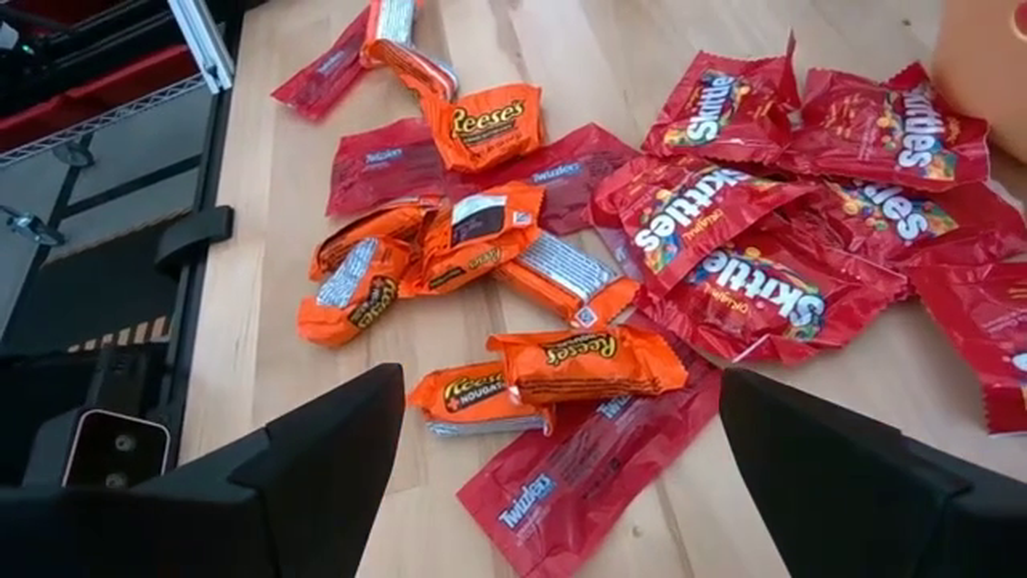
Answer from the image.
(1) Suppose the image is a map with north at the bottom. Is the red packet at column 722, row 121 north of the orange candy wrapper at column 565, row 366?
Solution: no
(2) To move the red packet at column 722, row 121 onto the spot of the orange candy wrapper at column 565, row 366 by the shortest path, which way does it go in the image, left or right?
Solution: left
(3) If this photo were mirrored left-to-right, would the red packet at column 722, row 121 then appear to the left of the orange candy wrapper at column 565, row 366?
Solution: yes
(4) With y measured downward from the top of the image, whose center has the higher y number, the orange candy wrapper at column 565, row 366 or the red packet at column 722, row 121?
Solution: the orange candy wrapper
